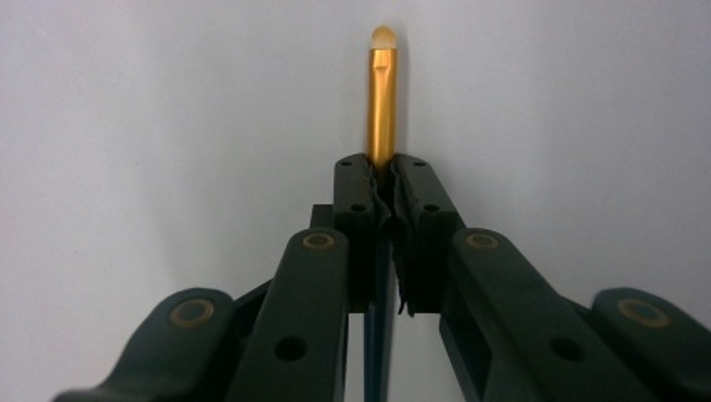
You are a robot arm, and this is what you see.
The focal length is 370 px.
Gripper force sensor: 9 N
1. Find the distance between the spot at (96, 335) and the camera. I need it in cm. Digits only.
13.8
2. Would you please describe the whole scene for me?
A black, jointed two-finger gripper is closed around a slim tool that looks like a small makeup brush or applicator. The tool has a pale rounded tip, a shiny gold section and a dark blue handle. Behind it is a plain, light grey surface with nothing else on it.
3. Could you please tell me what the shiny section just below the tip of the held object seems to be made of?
It seems to be made of gold-coloured metal.
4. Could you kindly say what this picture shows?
It shows a black gripper holding a slim, brush-like applicator with a pale tip against a plain light surface.
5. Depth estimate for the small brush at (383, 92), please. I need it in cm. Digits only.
9.9
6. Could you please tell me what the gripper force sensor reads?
It reads 9 N.
